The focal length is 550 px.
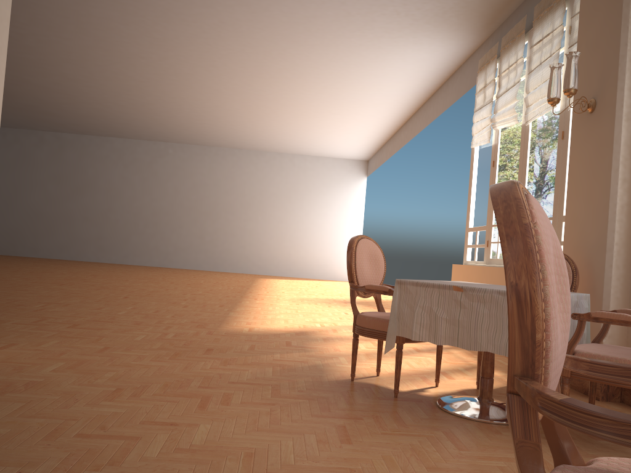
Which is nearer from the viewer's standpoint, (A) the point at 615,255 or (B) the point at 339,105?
(A) the point at 615,255

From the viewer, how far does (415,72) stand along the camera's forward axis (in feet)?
30.5

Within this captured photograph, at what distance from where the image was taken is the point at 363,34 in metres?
7.87

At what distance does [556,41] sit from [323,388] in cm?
422

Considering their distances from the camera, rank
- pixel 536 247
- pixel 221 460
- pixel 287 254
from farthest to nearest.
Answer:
pixel 287 254, pixel 221 460, pixel 536 247

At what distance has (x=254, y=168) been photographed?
1768 cm

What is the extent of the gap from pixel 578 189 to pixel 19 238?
17346 mm

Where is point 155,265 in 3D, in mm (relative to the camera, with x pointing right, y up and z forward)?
(-5096, -701, 17412)

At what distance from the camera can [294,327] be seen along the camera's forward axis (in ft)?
18.8

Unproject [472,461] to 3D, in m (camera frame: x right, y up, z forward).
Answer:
(0.63, -0.87, 2.18)

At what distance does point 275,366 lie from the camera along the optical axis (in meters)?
3.69

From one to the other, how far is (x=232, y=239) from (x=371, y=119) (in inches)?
274

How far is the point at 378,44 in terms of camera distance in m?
8.18

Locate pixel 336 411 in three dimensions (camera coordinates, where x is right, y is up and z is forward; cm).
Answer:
(11, -84, 274)

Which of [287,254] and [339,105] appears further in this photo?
[287,254]

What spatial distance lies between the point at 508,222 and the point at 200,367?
9.74ft

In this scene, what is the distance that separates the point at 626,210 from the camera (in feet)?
11.3

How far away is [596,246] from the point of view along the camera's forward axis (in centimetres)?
358

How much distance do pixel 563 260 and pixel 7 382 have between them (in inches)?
110

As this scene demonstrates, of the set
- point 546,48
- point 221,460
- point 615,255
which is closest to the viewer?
point 221,460

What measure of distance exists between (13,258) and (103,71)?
24.2ft

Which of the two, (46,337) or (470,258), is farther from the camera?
(470,258)

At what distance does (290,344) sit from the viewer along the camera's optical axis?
463cm
